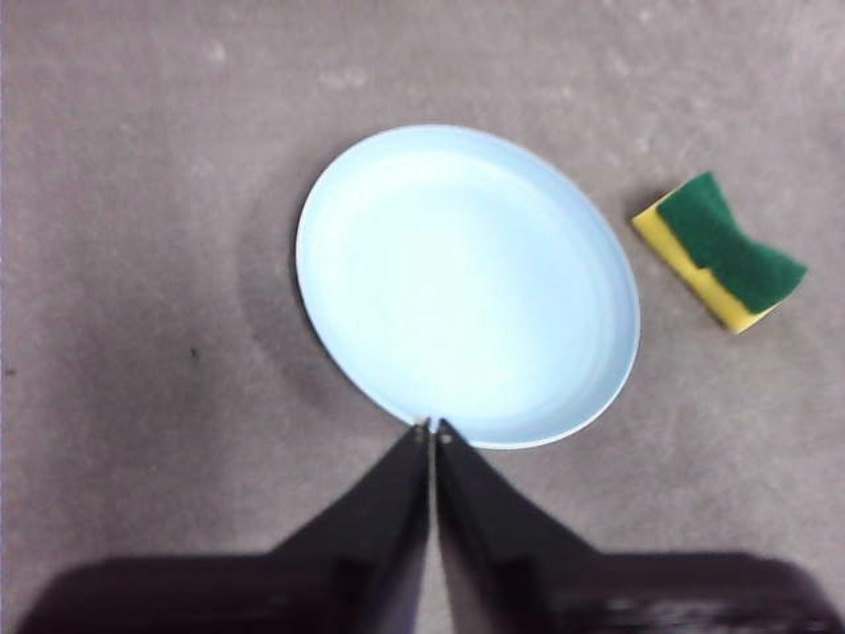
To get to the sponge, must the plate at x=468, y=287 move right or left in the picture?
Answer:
right
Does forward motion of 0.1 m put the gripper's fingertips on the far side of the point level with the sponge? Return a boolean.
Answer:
false
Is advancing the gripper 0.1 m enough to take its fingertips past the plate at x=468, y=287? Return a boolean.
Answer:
false
